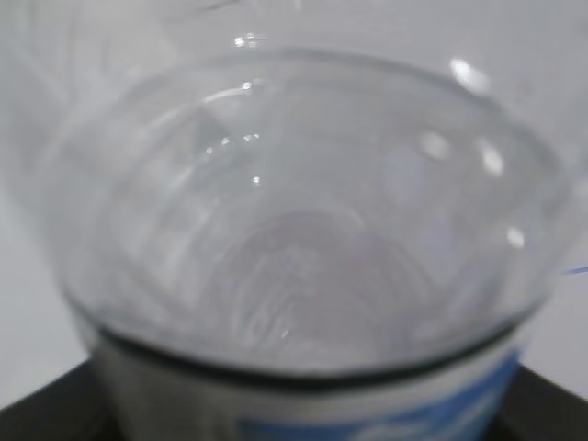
How much distance separates the camera from the point at (6, 236)? Answer in inches. Tell me briefly.
=> The range from the camera to the point at (6, 236) is 16.3 in.
How far does the point at (9, 364) lie from the point of view of this shot? Answer in inches. Tell me briefly.
=> The estimated depth of the point at (9, 364) from the camera is 15.1 in.
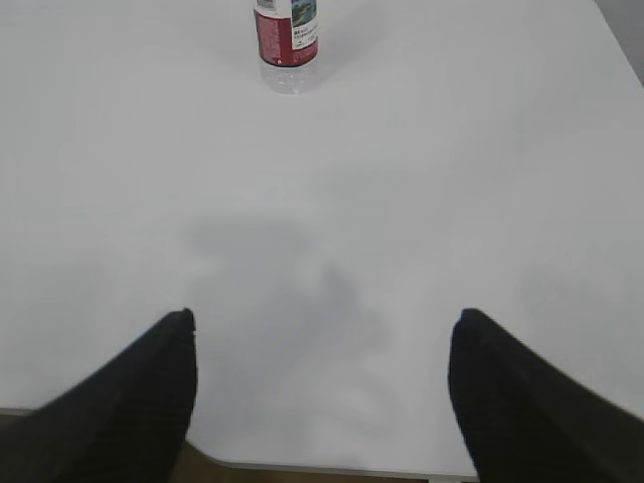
How much distance separates the camera from the point at (578, 248)? Answer in inches. Tell me briefly.
=> The range from the camera to the point at (578, 248) is 16.2 in.
How far does the point at (517, 254) lie from the point of view of this shot? Answer in inches. Tell me briefly.
=> The estimated depth of the point at (517, 254) from the camera is 16.0 in.
